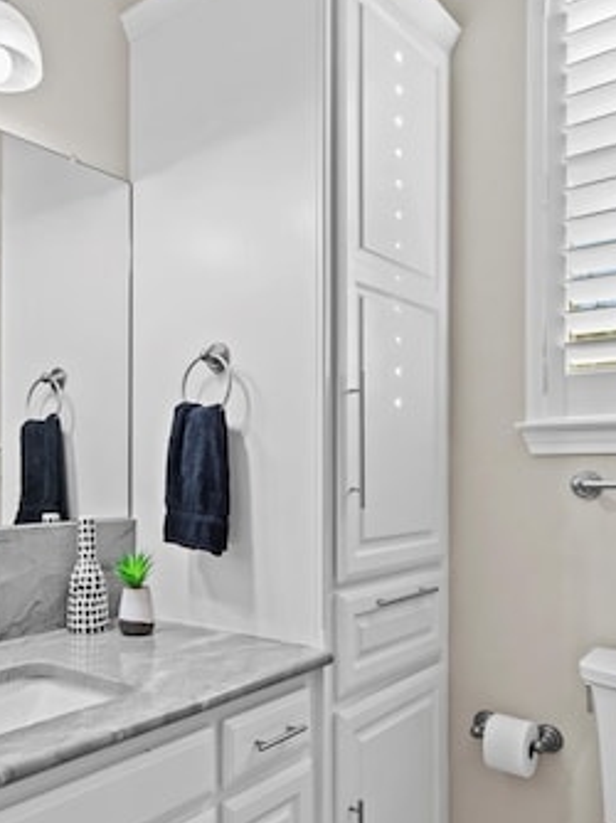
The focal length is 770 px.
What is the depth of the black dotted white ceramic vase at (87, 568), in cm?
181.8
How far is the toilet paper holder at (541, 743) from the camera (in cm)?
191.3
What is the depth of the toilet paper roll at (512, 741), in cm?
190.1
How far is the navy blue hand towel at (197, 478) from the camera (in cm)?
175.0
